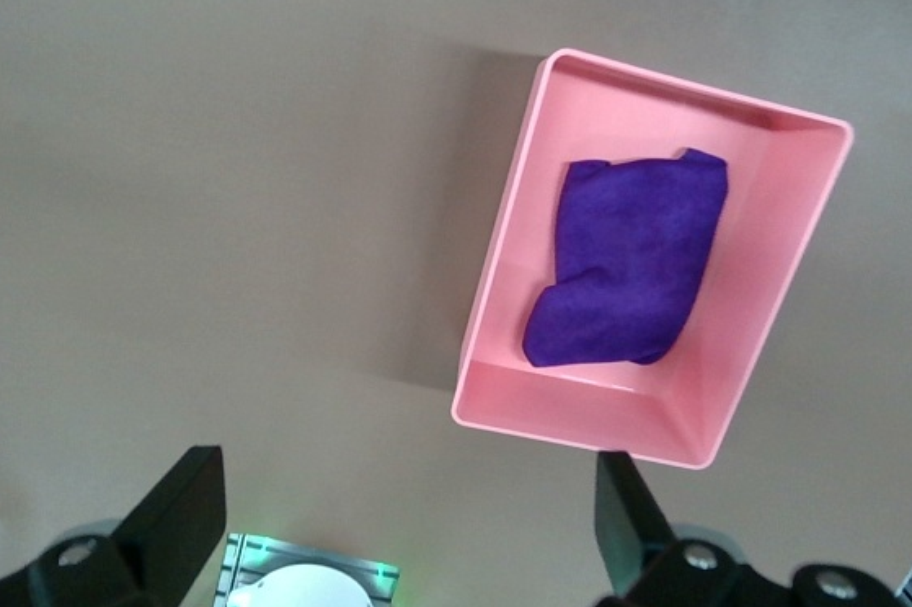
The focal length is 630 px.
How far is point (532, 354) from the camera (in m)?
0.616
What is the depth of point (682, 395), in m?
0.630
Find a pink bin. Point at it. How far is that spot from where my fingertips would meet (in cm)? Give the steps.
Where the fingertips would meet: at (417, 464), depth ≈ 16.4 cm
Pink bin: at (597, 108), depth ≈ 56.2 cm
Ahead = object depth − fingertip depth = 56.2 − 16.4 = 39.8 cm
Right of the fingertips ≈ 13.4 cm
Down from the fingertips ≈ -17.2 cm
Straight-line distance = √(ahead² + right² + down²) = √(39.8² + 13.4² + (-17.2)²) = 45.4 cm
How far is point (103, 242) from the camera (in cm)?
59.1
